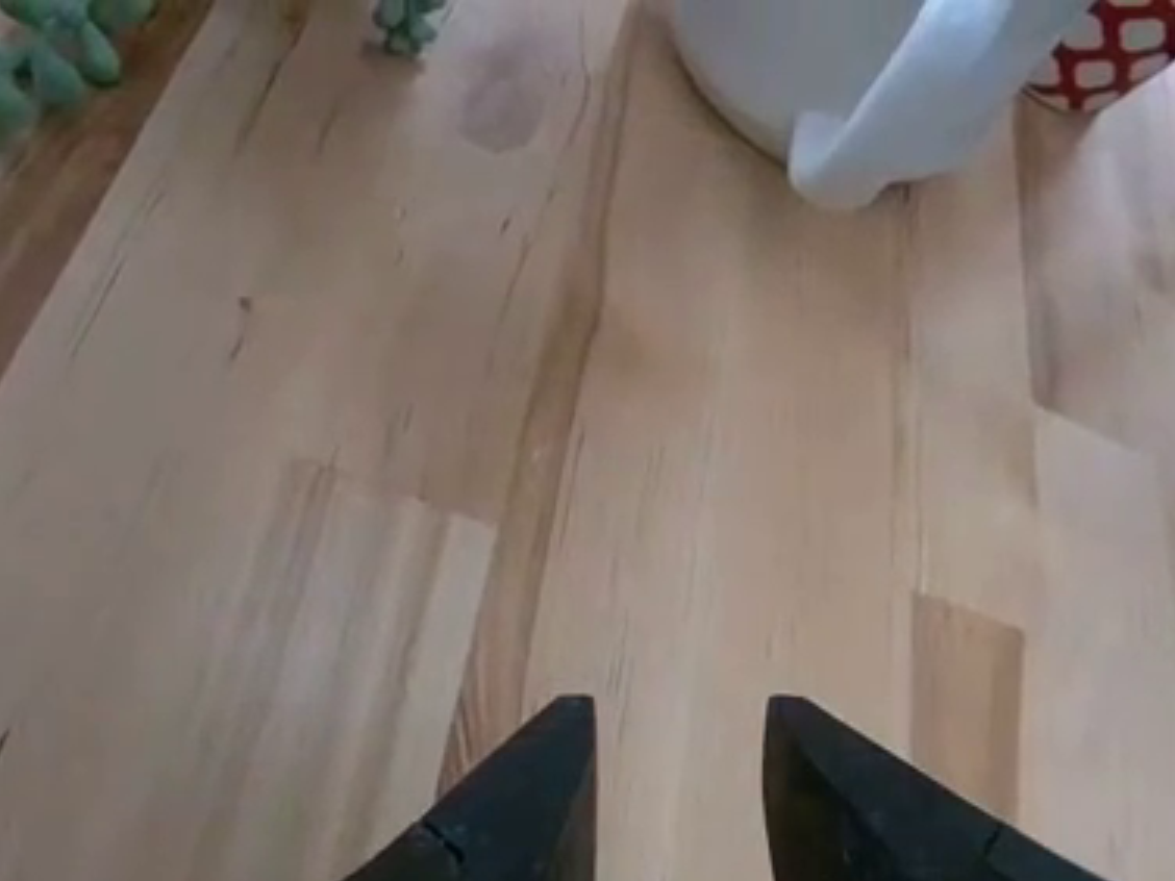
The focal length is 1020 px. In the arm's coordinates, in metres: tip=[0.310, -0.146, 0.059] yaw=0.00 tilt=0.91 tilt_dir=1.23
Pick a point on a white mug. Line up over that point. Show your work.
White mug: pixel (889, 110)
Where the gripper would land: (502, 868)
Offset right in the image ≈ 0.059 m
Offset up in the image ≈ 0.146 m
Image right, in the arm's axes = (cos(yaw), sin(yaw)) = (cos(0.00), sin(0.00)) = (1.000, 0.000)
Image up, in the arm's axes = (-sin(yaw), cos(yaw)) = (0.000, 1.000)
Move = offset right · image right + offset up · image up = 0.059 · (1.000, 0.000) + 0.146 · (0.000, 1.000) = (0.059, 0.146) m
New position = tip + move = (0.310, -0.146) + (0.059, 0.146) = (0.369, 0.000) m
Length of the move = √(0.059² + 0.146²) = 0.157 m
Lined up before moving (within 0.02 m)? 0.157 ≥ 0.02, so no
